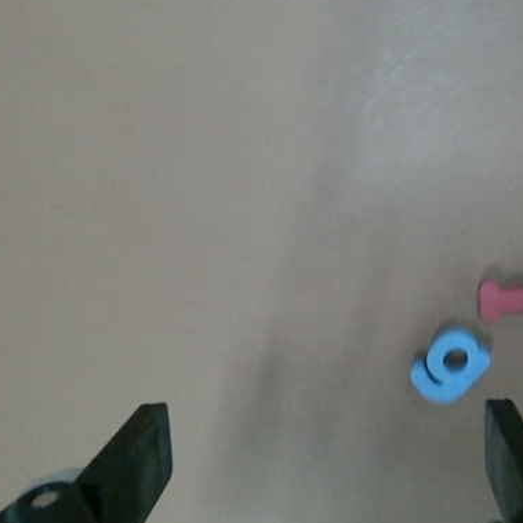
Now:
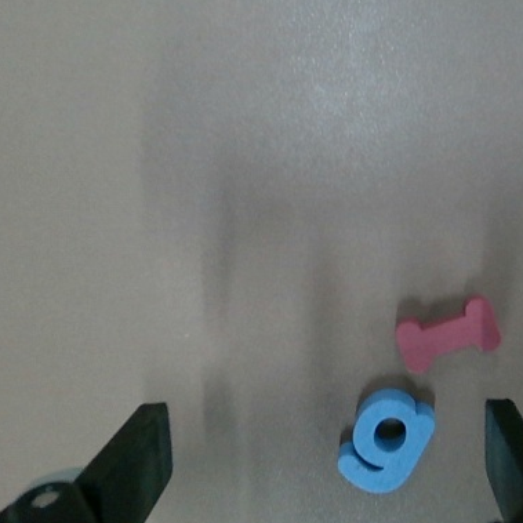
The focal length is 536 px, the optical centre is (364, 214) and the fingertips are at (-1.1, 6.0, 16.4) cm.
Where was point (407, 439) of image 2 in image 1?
[467, 367]
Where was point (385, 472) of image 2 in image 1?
[445, 388]
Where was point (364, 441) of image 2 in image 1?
[434, 362]
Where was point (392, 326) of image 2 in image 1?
[476, 283]
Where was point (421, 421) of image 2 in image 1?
[480, 357]
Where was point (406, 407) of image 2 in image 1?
[472, 343]
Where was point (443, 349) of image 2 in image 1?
[510, 309]
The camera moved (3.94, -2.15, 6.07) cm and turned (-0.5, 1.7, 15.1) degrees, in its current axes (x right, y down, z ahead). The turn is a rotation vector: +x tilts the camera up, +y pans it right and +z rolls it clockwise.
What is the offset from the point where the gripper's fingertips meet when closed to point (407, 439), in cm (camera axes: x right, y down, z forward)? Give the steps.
Same point in image 1: (467, 367)
Lens distortion: small
With the camera's turn undone = (467, 367) rotated by (0.5, -1.7, -15.1) degrees = (486, 331)
Disparity in y = 331 − 439 = -108 px
Pixels from centre = 331 − 214 = 117 px
Depth = (focal length × move down − pixels from centre × move ahead) / disparity = (536 × (-2.15) − 117 × 6.07) / (-108) = (-1152.4 − 710.19) / (-108) = -1862.59 / (-108) = 17.2 cm
Right of the camera = (x − centre x) × depth / focal length = (407 − 364) × 17.2 / 536 = 1.4 cm
Down from the camera = (y − centre y) × depth / focal length = (439 − 214) × 17.2 / 536 = 7.2 cm
Offset = (right, down, depth) − fingertips = (1.4, 7.2, 17.2) − (-1.1, 6.0, 16.4) = (2.5, 1.2, 0.8) cm
If I closed now, would that point be between the fingertips? maybe
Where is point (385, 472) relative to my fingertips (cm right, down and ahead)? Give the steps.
Same point in image 1: (445, 388)
Lens distortion: small
With the camera's turn undone = (445, 388) rotated by (0.5, -1.7, -15.1) degrees = (470, 357)
Disparity in y = 357 − 472 = -115 px
Pixels from centre = 357 − 214 = 143 px
Depth = (focal length × move down − pixels from centre × move ahead) / disparity = (536 × (-2.15) − 143 × 6.07) / (-115) = (-1152.4 − 868.01) / (-115) = -2020.41 / (-115) = 17.6 cm
Right of the camera = (x − centre x) × depth / focal length = (385 − 364) × 17.6 / 536 = 0.7 cm
Down from the camera = (y − centre y) × depth / focal length = (472 − 214) × 17.6 / 536 = 8.5 cm
Offset = (right, down, depth) − fingertips = (0.7, 8.5, 17.6) − (-1.1, 6.0, 16.4) = (1.8, 2.5, 1.2) cm
If I closed now, would that point be between the fingertips? no
